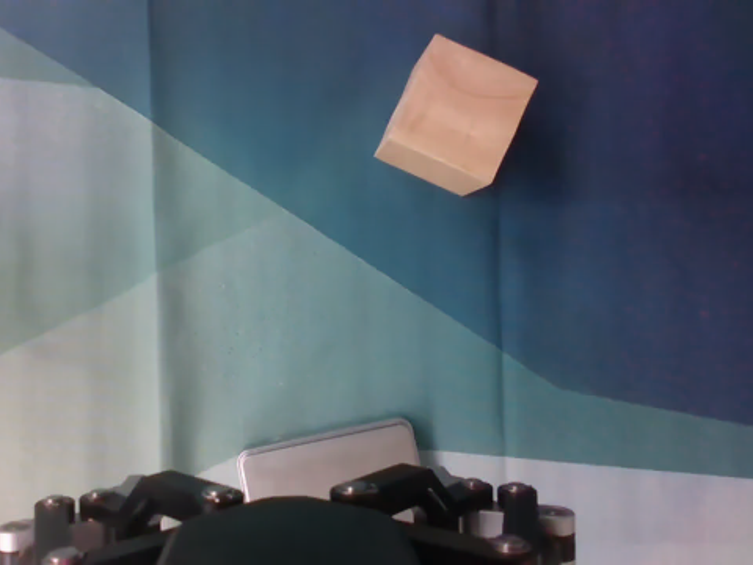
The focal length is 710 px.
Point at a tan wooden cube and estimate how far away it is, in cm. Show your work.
Position in the image: (463, 101)
Opposite edges: (403, 94), (509, 142)
Size in the image = √((509 − 403)² + (142 − 94)²) = 116 px
Real size ≈ 6.0 cm
Depth = focal length × real size ÷ size in the image = 710 × 6.0 ÷ 116 = 36.7 cm
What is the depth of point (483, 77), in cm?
36.6
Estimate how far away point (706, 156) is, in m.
0.429
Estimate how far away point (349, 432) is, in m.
0.416
